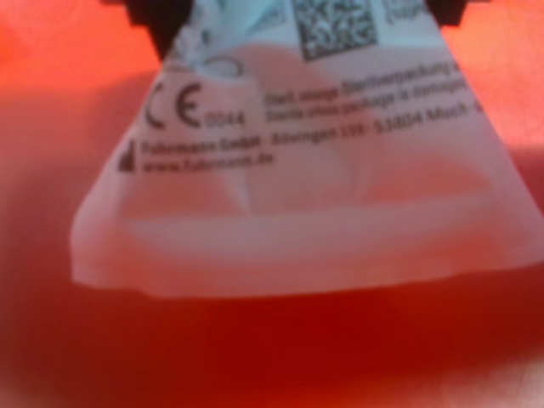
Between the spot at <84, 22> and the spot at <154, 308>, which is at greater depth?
spot at <84, 22>

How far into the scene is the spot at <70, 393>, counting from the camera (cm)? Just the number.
8.4

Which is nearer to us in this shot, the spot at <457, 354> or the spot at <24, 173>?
spot at <457, 354>

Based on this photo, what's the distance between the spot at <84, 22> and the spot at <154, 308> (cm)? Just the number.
7.6

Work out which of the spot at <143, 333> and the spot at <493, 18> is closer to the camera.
spot at <143, 333>

